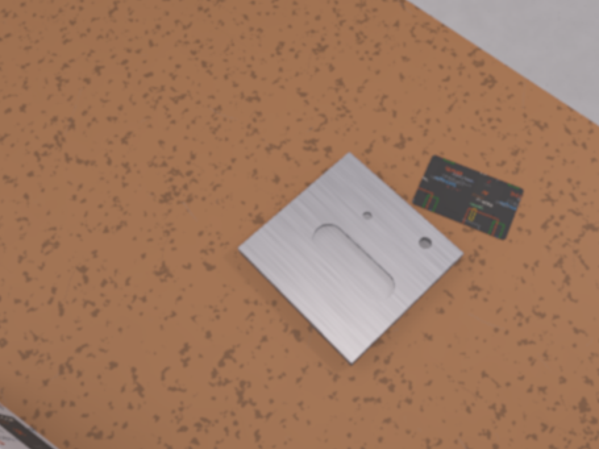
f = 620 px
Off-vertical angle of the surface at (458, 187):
90 degrees
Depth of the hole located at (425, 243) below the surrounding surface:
0.8 cm
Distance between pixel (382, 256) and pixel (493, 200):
11.4 cm
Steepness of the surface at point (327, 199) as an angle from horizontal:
0 degrees
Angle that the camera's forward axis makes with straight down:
24 degrees
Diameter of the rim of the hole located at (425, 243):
1.1 cm
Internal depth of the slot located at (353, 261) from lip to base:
0.4 cm
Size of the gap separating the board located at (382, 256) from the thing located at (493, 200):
0.8 cm
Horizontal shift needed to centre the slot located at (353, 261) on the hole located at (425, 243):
6.2 cm
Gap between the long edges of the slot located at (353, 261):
2.7 cm
